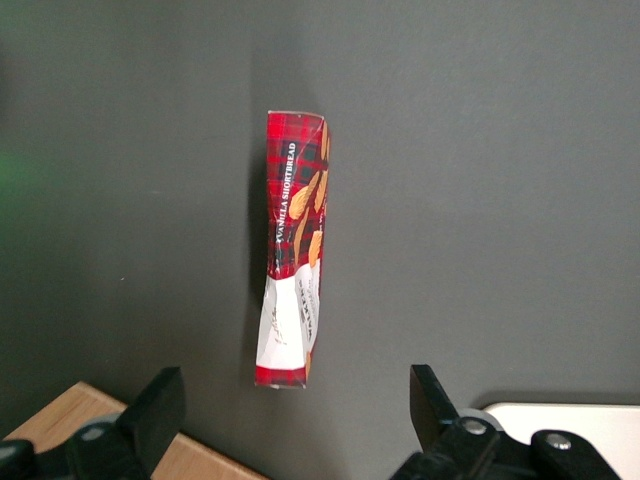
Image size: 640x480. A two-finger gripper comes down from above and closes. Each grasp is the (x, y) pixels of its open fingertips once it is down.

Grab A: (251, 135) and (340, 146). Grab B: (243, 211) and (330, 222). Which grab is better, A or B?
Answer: B

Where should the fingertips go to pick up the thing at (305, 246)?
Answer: [[239, 277], [327, 259]]

